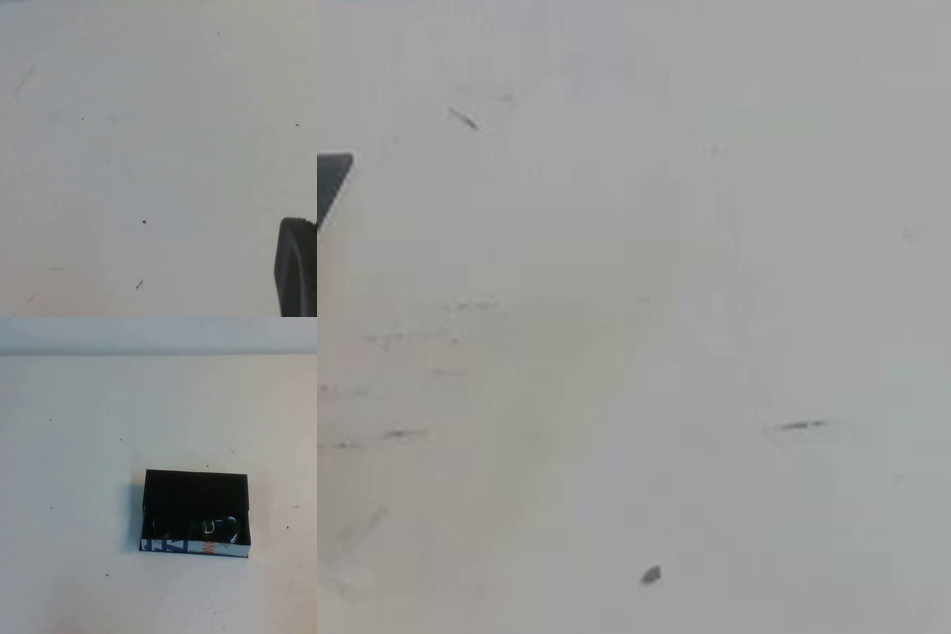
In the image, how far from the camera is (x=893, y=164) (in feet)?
1.460

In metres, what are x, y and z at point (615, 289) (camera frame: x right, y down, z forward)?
(-0.004, -0.006, 0.422)

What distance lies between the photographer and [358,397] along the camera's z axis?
0.406 m

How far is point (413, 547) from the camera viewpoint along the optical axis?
1.189 ft

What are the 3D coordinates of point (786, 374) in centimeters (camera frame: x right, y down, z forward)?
(2.9, 1.1, 38.5)

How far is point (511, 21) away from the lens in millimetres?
537

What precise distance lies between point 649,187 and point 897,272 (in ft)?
0.235

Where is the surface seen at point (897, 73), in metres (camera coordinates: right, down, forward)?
(0.063, -0.059, 0.481)

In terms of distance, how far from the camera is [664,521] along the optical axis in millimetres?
357

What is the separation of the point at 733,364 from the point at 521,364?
1.73 inches

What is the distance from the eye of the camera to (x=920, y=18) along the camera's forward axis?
504 mm

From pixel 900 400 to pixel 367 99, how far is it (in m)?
0.194

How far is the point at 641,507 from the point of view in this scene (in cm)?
36.2

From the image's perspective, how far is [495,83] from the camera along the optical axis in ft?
1.674

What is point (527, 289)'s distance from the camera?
0.428 m
